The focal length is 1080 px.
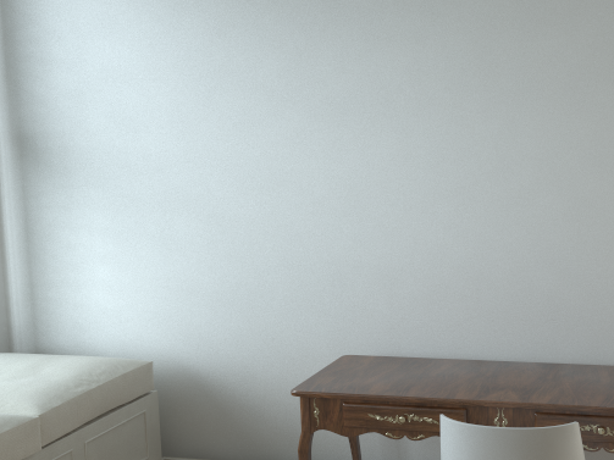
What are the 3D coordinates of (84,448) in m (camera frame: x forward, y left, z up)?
(3.96, 0.79, -0.78)

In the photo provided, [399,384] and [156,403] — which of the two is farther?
[156,403]

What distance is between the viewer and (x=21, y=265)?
4.73 metres

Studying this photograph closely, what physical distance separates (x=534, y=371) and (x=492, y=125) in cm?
91

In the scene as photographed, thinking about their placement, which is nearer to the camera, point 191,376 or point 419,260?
point 419,260

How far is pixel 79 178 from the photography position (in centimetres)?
457

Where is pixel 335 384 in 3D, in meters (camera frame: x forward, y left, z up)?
(3.68, -0.10, -0.53)

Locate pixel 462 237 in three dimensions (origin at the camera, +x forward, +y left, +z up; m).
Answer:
(4.00, -0.58, -0.03)

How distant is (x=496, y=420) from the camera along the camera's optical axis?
11.1 feet

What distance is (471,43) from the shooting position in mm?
3905

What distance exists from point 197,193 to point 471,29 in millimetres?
1275

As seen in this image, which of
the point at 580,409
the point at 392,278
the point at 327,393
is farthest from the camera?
the point at 392,278

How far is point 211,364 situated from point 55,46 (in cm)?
143

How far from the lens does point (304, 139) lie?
4189mm

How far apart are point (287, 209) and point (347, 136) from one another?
14.9 inches

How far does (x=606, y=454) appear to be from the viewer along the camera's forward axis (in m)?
3.90

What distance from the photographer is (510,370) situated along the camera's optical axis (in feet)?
12.3

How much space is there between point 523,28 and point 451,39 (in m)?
0.27

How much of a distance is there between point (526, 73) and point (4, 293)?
7.94 ft

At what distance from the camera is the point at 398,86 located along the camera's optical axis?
13.2ft

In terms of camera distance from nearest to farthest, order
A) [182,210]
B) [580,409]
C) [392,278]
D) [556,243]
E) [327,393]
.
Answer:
[580,409]
[327,393]
[556,243]
[392,278]
[182,210]

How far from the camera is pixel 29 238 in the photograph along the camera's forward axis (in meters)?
4.70

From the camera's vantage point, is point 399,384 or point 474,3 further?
point 474,3
